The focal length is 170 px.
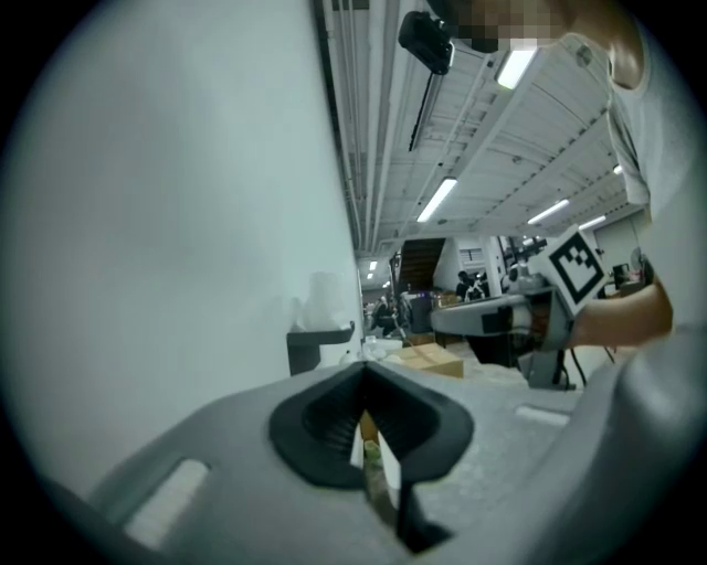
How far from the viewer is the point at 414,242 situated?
3.466 m

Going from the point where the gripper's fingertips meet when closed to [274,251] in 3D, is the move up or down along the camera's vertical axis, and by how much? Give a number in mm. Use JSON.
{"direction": "up", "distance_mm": 95}

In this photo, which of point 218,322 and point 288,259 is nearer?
point 218,322

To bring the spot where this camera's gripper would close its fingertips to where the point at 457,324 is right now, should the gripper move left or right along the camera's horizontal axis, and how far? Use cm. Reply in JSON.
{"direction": "right", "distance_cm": 8.7}

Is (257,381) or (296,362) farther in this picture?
(296,362)

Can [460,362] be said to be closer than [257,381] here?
No

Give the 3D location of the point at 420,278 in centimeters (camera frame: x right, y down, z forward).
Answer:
(134.8, -6.0, 346.4)

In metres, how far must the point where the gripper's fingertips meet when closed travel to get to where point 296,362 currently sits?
0.187

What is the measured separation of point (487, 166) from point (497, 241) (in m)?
2.673

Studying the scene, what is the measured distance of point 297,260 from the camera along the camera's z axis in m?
0.301

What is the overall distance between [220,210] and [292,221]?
17.4 centimetres

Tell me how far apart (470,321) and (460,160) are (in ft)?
8.183

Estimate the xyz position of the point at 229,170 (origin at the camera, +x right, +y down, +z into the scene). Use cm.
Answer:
(-11.8, -10.2, 11.3)

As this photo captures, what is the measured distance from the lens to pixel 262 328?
0.169 meters

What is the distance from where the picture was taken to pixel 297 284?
0.292 meters

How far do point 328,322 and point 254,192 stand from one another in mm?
198

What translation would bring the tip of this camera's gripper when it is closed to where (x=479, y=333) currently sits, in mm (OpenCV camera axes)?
(102, -6, 17)

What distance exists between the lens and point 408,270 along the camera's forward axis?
3.458 m

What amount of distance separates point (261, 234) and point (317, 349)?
0.280m

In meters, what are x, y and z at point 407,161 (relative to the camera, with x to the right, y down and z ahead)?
(0.614, -1.498, 1.773)

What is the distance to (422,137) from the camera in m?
1.418

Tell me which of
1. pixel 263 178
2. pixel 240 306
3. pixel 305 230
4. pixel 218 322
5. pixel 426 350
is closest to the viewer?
pixel 218 322

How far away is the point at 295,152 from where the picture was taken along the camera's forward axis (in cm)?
28.5

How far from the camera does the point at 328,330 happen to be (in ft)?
0.778

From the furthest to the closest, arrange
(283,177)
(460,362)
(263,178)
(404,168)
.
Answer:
1. (404,168)
2. (460,362)
3. (283,177)
4. (263,178)

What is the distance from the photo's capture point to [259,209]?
0.173 meters

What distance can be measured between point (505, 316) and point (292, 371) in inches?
10.69
